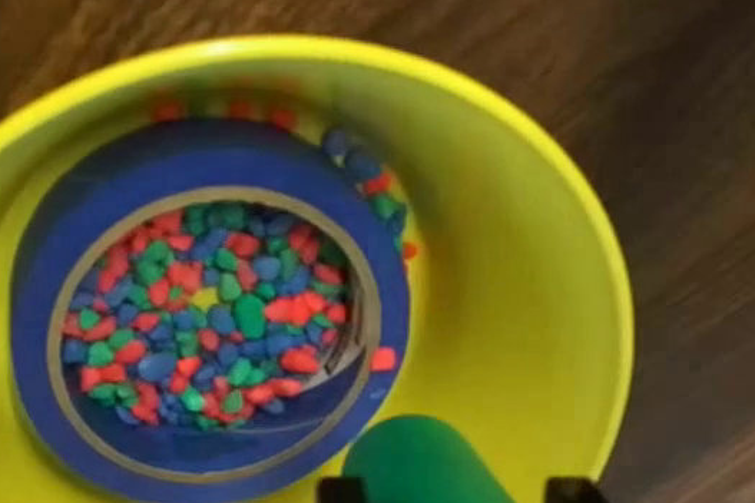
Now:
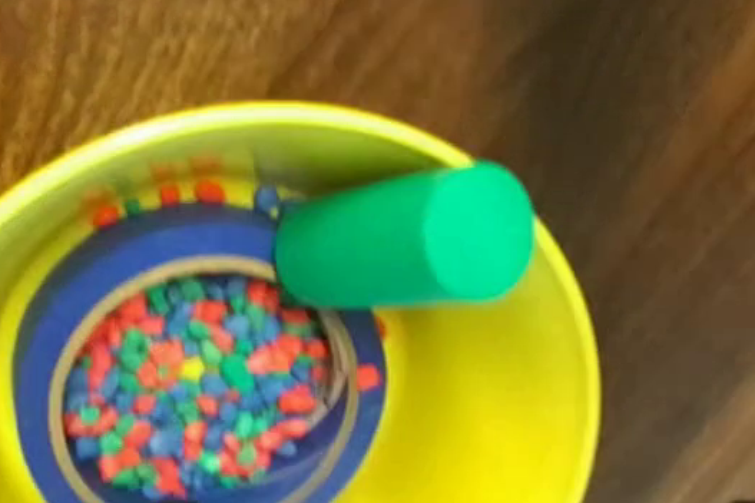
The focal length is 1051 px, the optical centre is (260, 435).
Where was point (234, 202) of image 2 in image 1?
[302, 134]
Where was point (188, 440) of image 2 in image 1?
[178, 371]
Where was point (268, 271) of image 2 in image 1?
[321, 218]
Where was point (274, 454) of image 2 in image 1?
[259, 409]
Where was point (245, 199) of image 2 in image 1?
[314, 135]
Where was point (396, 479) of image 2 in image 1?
hidden
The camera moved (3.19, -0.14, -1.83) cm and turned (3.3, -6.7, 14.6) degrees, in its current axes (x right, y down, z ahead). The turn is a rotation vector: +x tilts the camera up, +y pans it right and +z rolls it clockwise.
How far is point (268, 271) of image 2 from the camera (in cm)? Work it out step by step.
Match in image 1: (321, 218)
Lens distortion: small
Without the rotation = (321, 218) rotated by (-3.3, 6.7, -14.6) degrees = (394, 254)
Shift in x = 394 − 268 = 126 px
Pixels from centre = 394 − 260 = 134 px
Depth = (focal length × move right − pixels from centre × move ahead) / shift = (1051 × 3.19 − 134 × (-1.83)) / 126 = (3352.69 − (-245.22)) / 126 = 3597.91 / 126 = 28.6 cm
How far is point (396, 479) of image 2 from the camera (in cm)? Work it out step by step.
Match in image 1: hidden, so can't triangulate
Depth by eye ≈ 31.2 cm
